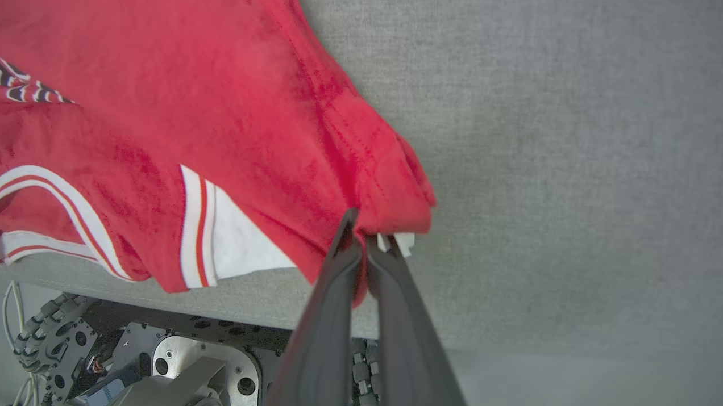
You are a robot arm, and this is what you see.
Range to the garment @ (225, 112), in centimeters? 14.8
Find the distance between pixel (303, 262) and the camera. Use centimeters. 15.0
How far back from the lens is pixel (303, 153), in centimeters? 14.3
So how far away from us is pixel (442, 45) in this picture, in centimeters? 13.9
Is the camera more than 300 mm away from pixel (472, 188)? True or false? False.
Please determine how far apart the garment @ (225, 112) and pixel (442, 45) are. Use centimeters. 11.8
